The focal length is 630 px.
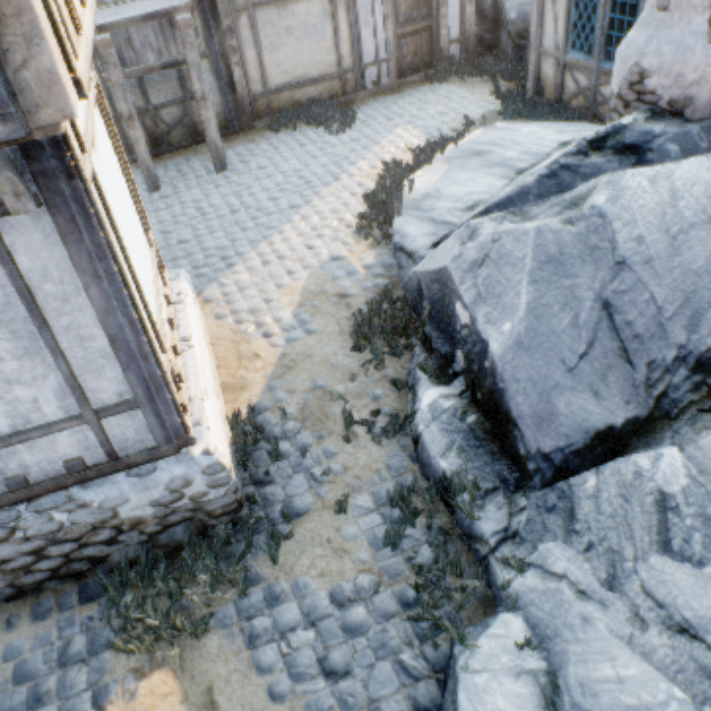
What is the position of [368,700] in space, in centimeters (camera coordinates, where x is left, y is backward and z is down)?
(-7, -468, 250)

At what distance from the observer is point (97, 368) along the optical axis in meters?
4.63

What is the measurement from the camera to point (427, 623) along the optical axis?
5.08 meters

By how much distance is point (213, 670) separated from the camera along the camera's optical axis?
4940 millimetres

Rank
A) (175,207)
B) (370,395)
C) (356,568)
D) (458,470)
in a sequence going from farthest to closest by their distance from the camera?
(175,207) → (370,395) → (458,470) → (356,568)

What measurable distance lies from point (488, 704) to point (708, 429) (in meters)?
3.25

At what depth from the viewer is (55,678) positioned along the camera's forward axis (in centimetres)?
500

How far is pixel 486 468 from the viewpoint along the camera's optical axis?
587 cm

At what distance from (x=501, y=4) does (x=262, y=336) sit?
11.4 meters

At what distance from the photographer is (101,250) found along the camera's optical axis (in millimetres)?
4086

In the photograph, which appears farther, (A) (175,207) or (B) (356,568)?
(A) (175,207)

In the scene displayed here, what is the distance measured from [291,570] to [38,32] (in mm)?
4448

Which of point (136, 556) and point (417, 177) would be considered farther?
point (417, 177)

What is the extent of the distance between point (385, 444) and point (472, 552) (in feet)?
4.71

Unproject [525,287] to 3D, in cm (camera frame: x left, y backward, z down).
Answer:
(-158, -610, -65)

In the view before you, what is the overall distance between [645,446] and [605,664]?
2.11m

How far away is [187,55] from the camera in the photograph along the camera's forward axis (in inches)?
426

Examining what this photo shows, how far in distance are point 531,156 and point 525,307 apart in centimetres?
500

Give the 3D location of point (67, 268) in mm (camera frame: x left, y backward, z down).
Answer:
(1954, -4084, -593)

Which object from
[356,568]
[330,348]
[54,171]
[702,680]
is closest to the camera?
[54,171]

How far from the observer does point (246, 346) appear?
7.98 meters

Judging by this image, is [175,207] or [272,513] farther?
[175,207]

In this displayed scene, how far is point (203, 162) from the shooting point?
505 inches
